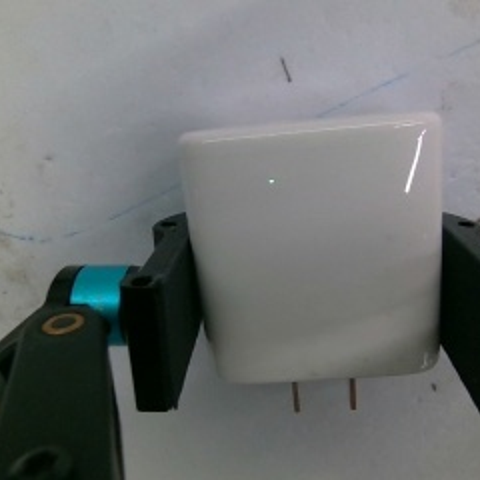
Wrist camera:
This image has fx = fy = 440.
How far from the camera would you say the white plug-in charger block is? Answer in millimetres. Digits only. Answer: 71
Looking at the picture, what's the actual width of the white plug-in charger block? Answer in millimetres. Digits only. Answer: 42
